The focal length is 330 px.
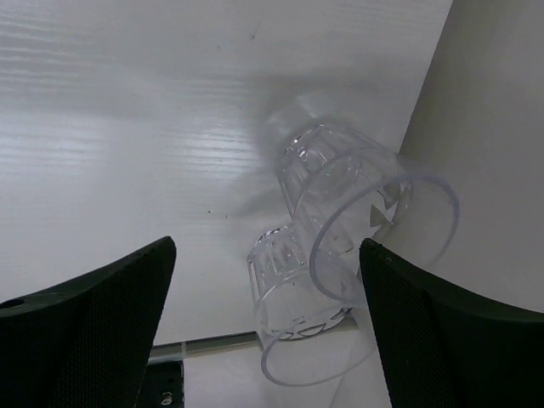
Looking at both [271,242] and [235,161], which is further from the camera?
[271,242]

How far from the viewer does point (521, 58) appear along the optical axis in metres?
0.186

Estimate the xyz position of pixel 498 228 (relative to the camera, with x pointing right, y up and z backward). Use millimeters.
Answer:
(134, -16, -203)

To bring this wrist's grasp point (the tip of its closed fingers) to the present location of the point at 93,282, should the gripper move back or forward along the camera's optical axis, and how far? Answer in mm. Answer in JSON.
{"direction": "back", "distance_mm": 57}

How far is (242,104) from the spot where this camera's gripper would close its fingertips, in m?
0.095

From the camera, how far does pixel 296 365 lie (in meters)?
0.372

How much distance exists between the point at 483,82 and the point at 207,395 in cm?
38.4

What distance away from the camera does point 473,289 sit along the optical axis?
0.729 feet

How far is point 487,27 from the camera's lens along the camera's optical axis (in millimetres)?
202

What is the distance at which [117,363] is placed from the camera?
0.097 m

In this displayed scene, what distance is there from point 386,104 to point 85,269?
239mm

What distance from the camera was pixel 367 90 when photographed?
218mm

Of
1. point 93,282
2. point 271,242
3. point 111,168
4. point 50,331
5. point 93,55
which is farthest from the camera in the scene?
point 271,242

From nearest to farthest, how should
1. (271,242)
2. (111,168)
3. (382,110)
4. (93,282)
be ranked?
(93,282) < (111,168) < (382,110) < (271,242)

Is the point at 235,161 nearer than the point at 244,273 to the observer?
Yes

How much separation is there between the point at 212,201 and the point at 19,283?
0.142 metres

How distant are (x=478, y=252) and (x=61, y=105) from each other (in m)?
0.262

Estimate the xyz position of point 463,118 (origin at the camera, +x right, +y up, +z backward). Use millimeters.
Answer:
(123, 56, -222)

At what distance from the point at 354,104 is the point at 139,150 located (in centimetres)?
14.0

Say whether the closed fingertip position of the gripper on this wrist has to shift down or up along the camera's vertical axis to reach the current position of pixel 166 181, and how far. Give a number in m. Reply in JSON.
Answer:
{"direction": "up", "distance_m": 0.032}

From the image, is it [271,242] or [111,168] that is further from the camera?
[271,242]

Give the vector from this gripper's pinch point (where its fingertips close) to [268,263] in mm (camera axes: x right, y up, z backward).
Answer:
(-3, -27, -100)

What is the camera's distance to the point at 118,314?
9.7cm

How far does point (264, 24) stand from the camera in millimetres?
181

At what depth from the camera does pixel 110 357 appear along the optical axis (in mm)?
93

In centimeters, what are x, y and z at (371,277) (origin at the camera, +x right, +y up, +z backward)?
(3.6, -2.9, -12.9)

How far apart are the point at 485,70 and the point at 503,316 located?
196 mm
